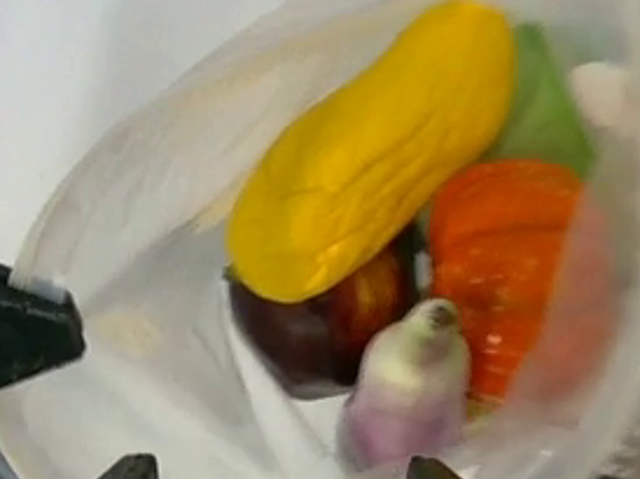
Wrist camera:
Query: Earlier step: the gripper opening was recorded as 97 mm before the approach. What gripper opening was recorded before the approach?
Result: The recorded gripper opening was 97 mm.
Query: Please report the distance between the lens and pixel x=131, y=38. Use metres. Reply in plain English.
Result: From the lens, pixel x=131, y=38 is about 0.577 metres away.
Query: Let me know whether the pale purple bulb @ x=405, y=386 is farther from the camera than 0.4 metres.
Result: No
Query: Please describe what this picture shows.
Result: The picture shows a translucent plastic bag containing several colourful items resembling fruit and vegetables, with black gripper parts visible at the edges.
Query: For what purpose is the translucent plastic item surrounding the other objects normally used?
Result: It is normally used for holding and carrying items.
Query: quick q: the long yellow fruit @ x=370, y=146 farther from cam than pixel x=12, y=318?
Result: Yes
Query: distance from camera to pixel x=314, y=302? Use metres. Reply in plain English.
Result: Pixel x=314, y=302 appears at a camera distance of 0.336 metres.
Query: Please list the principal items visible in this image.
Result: Plastic bag, yellow, orange, dark and pale purple produce-like items, green item, black gripper tips
